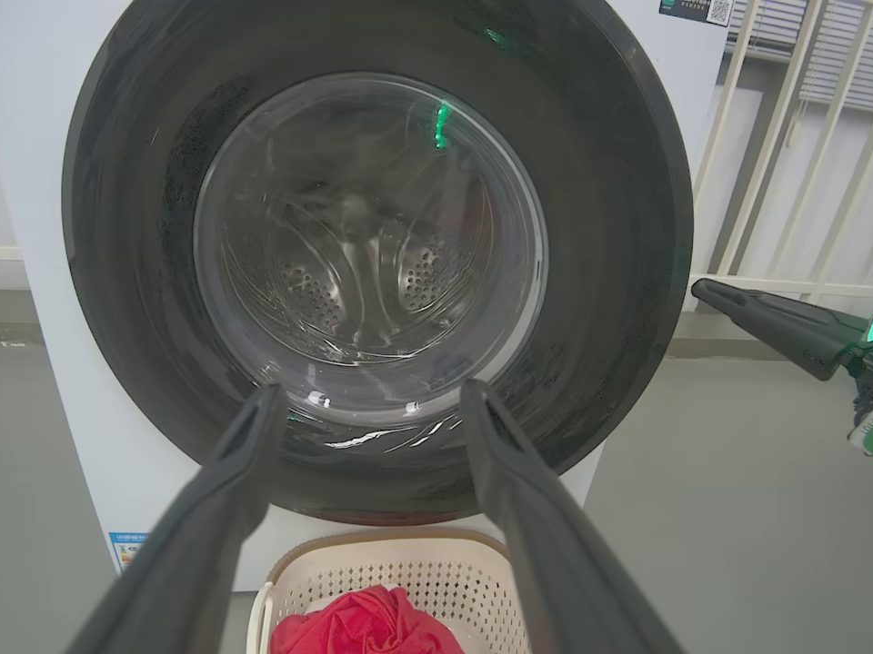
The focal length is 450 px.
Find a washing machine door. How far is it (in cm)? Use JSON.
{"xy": [606, 272], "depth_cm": 37.1}
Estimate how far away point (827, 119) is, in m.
1.35
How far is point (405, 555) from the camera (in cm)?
55.8
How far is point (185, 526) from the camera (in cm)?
7.0
